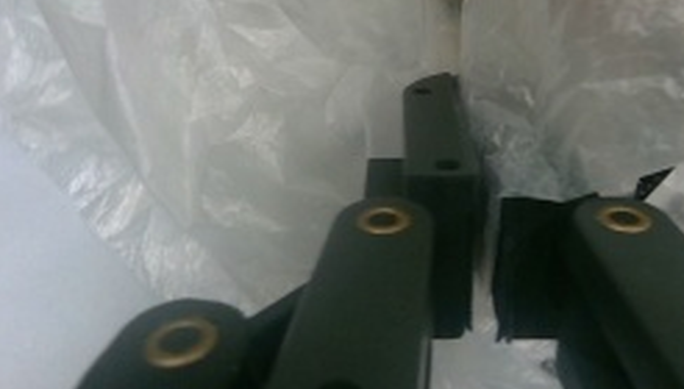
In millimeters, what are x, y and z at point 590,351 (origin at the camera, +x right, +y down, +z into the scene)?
(29, 19, 70)

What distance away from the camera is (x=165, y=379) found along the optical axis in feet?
0.19

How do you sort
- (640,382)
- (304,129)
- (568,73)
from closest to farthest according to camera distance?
(640,382)
(568,73)
(304,129)

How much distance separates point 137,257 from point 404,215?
0.250ft

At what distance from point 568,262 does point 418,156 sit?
0.083 ft

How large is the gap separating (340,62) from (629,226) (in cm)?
7.6

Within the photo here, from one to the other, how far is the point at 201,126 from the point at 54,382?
0.193 feet

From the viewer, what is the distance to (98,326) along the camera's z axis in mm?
138

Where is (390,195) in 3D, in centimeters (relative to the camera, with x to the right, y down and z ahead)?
(0.7, 0.0, 8.8)

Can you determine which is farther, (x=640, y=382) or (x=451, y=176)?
(x=451, y=176)

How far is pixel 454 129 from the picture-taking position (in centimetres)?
9.1

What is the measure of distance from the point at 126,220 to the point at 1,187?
41 mm

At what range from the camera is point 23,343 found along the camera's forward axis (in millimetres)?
137

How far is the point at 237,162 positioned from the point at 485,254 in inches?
2.58

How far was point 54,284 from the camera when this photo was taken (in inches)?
5.63

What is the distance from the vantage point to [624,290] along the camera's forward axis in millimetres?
59

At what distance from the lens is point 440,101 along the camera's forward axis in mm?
100

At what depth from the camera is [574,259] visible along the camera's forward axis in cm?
7.0

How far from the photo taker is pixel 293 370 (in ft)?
0.18

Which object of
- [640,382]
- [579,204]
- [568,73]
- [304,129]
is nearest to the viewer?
[640,382]

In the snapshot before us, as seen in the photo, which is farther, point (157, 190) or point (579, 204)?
point (157, 190)

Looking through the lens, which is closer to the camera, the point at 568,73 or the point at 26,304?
the point at 568,73

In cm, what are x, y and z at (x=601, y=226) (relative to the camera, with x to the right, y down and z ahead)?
(3.1, 0.4, 6.9)
